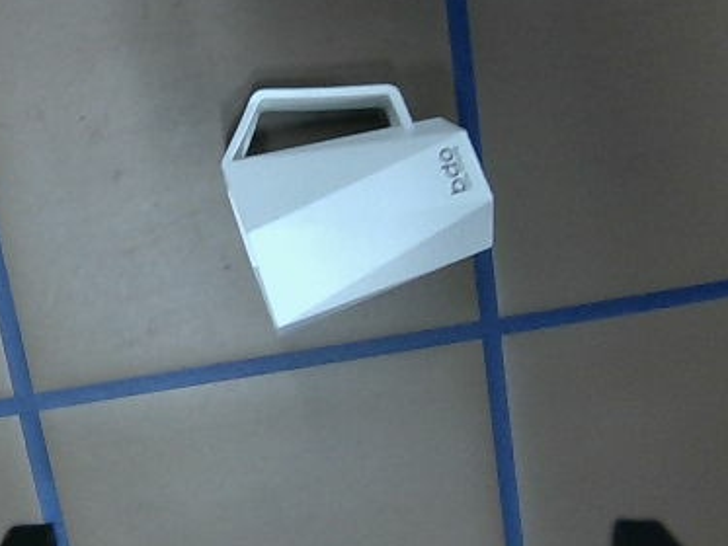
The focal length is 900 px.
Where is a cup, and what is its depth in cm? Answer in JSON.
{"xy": [358, 229], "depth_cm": 37.8}
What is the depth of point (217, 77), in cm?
42.9
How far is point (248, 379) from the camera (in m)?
0.47
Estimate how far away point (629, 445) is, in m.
0.49
